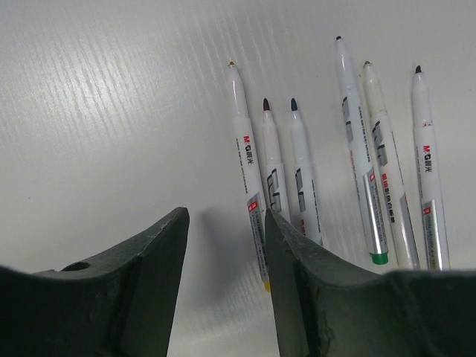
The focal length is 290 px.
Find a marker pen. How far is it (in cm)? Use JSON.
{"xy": [364, 175], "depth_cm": 16.1}
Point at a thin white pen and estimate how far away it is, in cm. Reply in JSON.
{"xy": [275, 167], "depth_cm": 16.1}
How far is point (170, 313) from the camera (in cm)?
11.7
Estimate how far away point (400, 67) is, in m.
0.16
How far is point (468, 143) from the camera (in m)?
0.17
